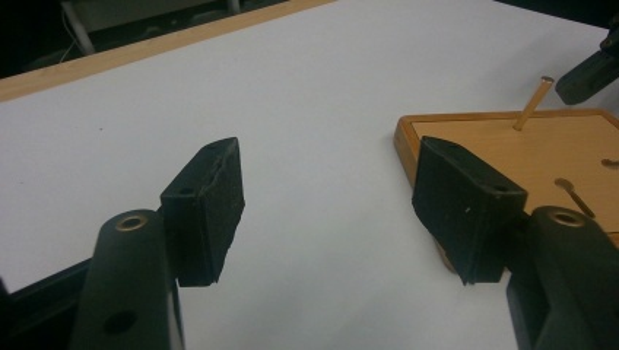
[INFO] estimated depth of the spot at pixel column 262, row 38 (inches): 16.4
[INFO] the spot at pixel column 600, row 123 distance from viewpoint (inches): 10.3
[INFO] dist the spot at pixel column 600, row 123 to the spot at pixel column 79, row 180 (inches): 16.4
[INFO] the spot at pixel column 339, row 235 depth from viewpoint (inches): 8.0
